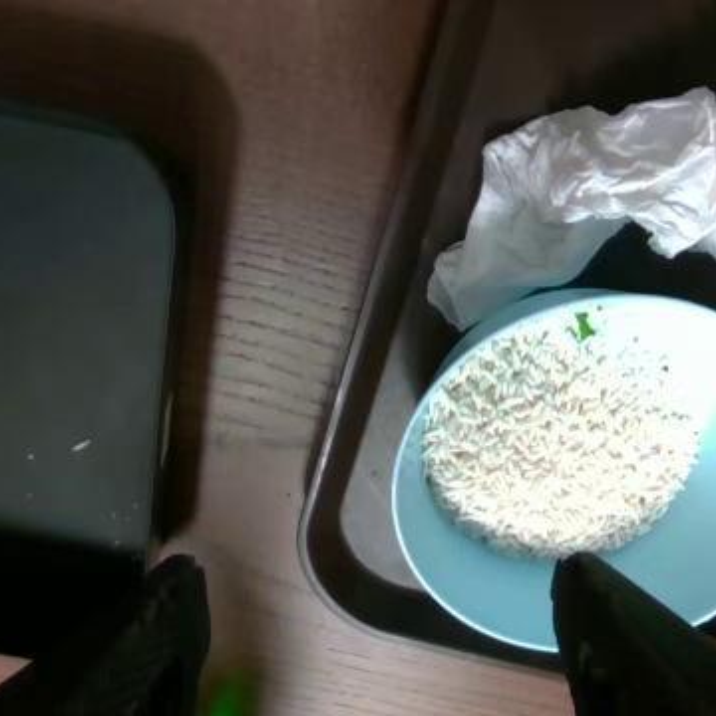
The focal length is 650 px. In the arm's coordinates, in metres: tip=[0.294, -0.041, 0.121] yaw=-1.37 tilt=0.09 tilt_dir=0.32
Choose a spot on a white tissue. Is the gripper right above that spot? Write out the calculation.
White tissue: at (709, 168)
Where the gripper would land: (376, 323)
Error right in the picture ≈ 0.082 m
Error up in the picture ≈ 0.054 m
Picture right, in the arm's axes = (cos(yaw), sin(yaw)) = (cos(-1.37), sin(-1.37)) = (0.199, -0.980)
Picture up, in the arm's axes = (-sin(yaw), cos(yaw)) = (0.980, 0.199)
Move = error right · picture right + error up · picture up = 0.082 · (0.199, -0.980) + 0.054 · (0.980, 0.199) = (0.069, -0.070) m
Target = tip + move = (0.294, -0.041) + (0.069, -0.070) = (0.363, -0.111) m
Length of the move = √(0.069² + (-0.070)²) = 0.098 m
Lined up (within 0.02 m)? 0.098 ≥ 0.02, so no
